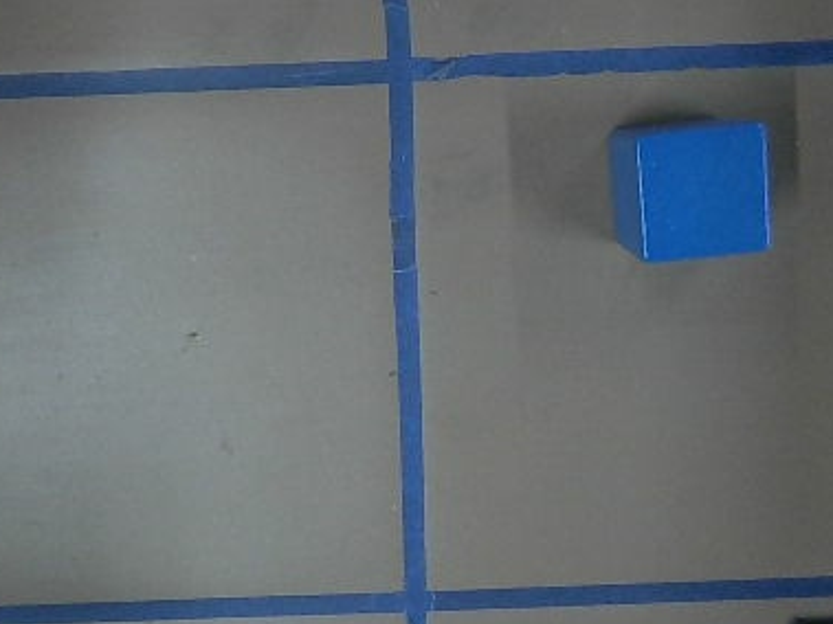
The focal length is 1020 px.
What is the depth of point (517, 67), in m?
0.424
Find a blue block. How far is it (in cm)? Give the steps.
Location: (689, 179)
Edges: (614, 195), (768, 185)
Apparent size = sqrt((768 - 614)**2 + (195 - 185)**2) = 154 px
Actual size ~ 5.9 cm
Distance = focal length * actual size / apparent size = 1020 * 5.9 / 154 = 39.1 cm
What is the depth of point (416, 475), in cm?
45.7
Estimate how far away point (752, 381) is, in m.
0.449
